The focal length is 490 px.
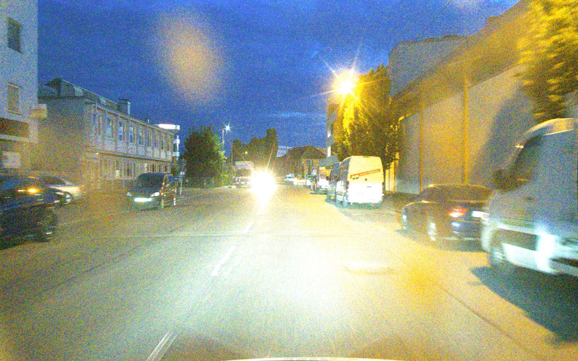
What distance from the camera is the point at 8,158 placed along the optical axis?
87.7 ft

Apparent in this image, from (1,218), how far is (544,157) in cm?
1013

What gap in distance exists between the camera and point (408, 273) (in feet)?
25.1

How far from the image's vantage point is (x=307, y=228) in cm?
1446

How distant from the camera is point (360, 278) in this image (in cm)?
732

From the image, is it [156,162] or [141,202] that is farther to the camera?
[156,162]

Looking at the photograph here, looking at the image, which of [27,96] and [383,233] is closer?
[383,233]

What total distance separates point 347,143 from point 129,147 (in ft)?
68.5

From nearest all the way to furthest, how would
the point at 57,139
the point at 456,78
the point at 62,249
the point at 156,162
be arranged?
the point at 62,249, the point at 456,78, the point at 57,139, the point at 156,162

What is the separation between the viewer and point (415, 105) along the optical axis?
3646cm

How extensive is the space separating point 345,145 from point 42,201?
38013mm

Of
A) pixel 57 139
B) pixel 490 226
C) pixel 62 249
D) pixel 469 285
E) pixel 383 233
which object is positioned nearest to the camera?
pixel 469 285

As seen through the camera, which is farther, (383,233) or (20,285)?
(383,233)

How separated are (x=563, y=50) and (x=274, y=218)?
33.9 feet

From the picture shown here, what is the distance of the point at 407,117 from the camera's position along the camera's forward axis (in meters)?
38.2

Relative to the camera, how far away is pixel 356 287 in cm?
666

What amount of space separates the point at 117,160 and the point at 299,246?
123 feet

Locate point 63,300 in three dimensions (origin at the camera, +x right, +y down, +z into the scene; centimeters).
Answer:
(-284, 145, 600)

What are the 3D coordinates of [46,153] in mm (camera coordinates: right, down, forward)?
(-18586, -1711, 36496)

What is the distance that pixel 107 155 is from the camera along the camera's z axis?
4164 centimetres

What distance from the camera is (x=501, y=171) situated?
7.51m

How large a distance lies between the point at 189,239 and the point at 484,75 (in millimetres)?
17888

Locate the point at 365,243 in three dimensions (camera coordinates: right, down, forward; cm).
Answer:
(164, 144, 1110)
